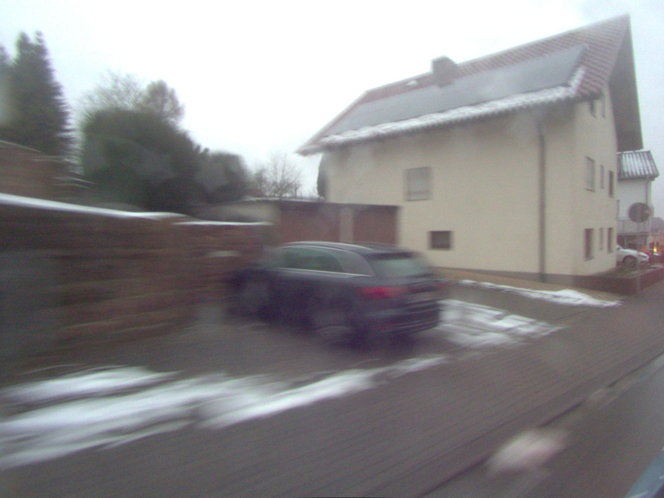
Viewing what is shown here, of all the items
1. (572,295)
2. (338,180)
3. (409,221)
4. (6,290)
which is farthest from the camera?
(338,180)

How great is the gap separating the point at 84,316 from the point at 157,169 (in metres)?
4.96

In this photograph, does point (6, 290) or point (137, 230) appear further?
point (137, 230)

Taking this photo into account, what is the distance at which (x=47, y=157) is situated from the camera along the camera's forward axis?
745 cm

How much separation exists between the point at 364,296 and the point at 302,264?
60.3 inches

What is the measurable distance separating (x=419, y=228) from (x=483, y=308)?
866 centimetres

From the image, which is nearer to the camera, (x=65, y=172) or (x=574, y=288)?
(x=65, y=172)

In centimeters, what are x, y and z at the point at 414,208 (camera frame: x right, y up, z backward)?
(349, 161, -1713)

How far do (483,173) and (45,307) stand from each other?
1393 cm

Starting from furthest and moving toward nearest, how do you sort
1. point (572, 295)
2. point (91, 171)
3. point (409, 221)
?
point (409, 221) → point (572, 295) → point (91, 171)

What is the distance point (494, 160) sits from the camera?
1473cm

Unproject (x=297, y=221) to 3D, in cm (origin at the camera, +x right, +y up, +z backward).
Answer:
(-92, 72, -1118)

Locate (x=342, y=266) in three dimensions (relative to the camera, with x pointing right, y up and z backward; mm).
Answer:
(155, -235, -5900)

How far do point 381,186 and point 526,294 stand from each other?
8602 millimetres

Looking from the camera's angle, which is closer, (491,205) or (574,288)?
(574,288)

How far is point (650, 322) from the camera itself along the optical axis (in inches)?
307

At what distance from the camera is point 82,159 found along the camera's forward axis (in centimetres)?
795

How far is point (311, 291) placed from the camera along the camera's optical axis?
20.0 ft

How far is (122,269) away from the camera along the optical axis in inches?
227

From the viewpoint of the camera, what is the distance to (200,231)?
9.30m

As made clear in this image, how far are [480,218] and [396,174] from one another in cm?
416

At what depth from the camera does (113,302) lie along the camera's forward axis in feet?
18.5

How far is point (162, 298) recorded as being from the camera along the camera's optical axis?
615 cm
